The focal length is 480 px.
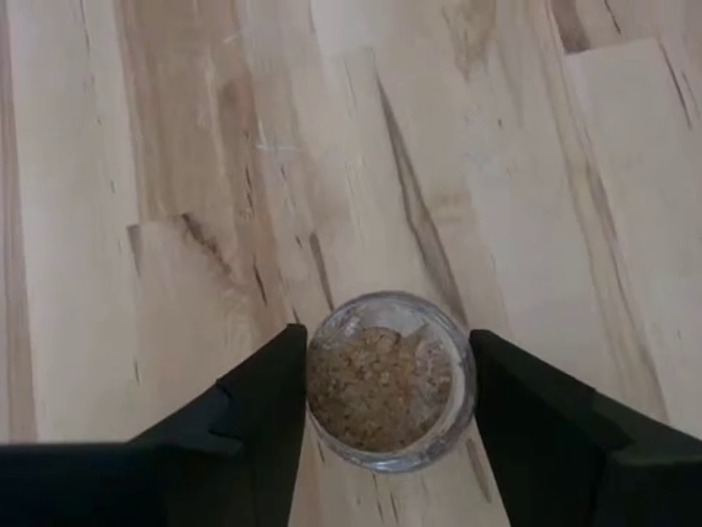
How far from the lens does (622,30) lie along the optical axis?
177 mm

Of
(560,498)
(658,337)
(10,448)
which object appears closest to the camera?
(10,448)

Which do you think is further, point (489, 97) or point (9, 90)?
point (9, 90)

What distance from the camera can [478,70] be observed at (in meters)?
0.180

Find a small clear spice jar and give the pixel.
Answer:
(391,378)

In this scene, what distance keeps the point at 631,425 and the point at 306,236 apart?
0.130 meters

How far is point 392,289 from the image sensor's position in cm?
17.1

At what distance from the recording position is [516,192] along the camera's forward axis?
0.172 meters

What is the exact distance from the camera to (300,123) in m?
0.184

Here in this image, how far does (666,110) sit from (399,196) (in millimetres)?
100

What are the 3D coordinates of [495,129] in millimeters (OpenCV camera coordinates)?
(53, -50, 176)

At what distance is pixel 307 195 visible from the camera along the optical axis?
0.589 ft

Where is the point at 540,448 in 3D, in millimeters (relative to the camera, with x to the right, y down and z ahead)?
(30, 29, 74)

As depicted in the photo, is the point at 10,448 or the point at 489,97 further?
the point at 489,97

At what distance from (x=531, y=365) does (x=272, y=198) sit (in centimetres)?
12.2

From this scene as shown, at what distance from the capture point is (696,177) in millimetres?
166

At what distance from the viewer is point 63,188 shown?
0.190 metres

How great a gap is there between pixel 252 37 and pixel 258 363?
157 mm
